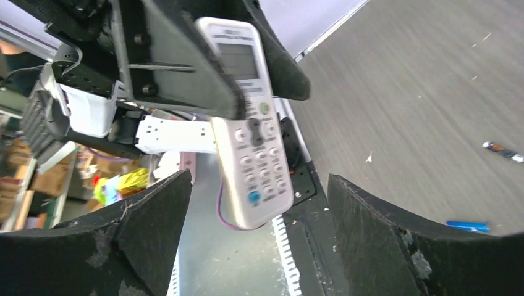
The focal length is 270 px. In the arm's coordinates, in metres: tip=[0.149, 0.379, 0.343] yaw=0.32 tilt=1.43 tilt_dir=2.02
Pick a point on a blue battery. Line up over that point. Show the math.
Blue battery: at (474, 225)
Where the gripper would land: (414, 247)
Offset right in the image ≈ 0.076 m
Offset up in the image ≈ 0.019 m
Image right, in the arm's axes = (cos(yaw), sin(yaw)) = (cos(0.32), sin(0.32)) = (0.949, 0.315)
Image up, in the arm's axes = (-sin(yaw), cos(yaw)) = (-0.315, 0.949)
Move = offset right × image right + offset up × image up = 0.076 × (0.949, 0.315) + 0.019 × (-0.315, 0.949) = (0.066, 0.042) m
New position = tip + move = (0.149, 0.379) + (0.066, 0.042) = (0.215, 0.421) m
Length of the move = √(0.066² + 0.042²) = 0.078 m
Lined up before the move (within 0.02 m)? 0.078 ≥ 0.02, so no
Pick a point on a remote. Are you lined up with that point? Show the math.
Remote: at (248, 139)
Where the gripper would land: (414, 247)
Offset right in the image ≈ -0.004 m
Offset up in the image ≈ 0.026 m
Image right, in the arm's axes = (cos(yaw), sin(yaw)) = (cos(0.32), sin(0.32)) = (0.949, 0.315)
Image up, in the arm's axes = (-sin(yaw), cos(yaw)) = (-0.315, 0.949)
Move = offset right × image right + offset up × image up = -0.004 × (0.949, 0.315) + 0.026 × (-0.315, 0.949) = (-0.012, 0.023) m
New position = tip + move = (0.149, 0.379) + (-0.012, 0.023) = (0.137, 0.402) m
Length of the move = √((-0.012)² + 0.023²) = 0.026 m
Lined up (within 0.02 m)? 0.026 ≥ 0.02, so no
